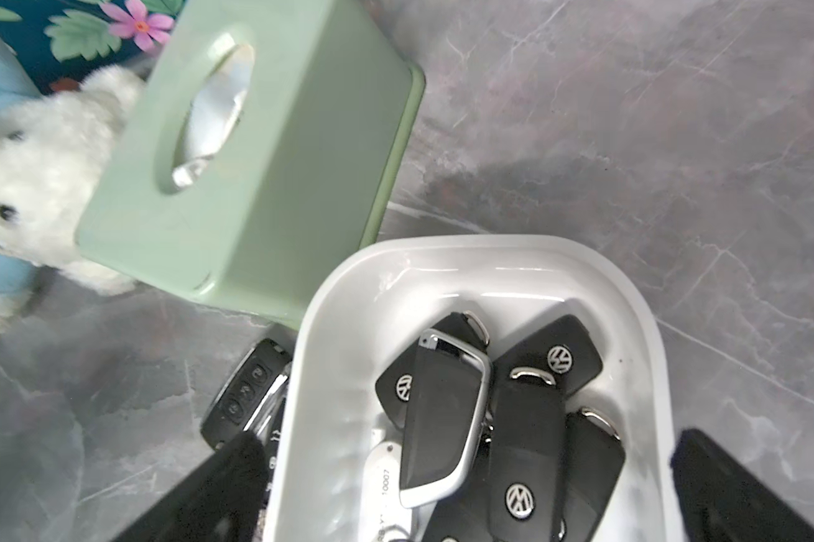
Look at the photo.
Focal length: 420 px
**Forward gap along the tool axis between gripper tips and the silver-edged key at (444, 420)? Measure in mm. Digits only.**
80

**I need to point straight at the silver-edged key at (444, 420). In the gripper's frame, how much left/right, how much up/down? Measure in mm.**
left: 6; down: 88

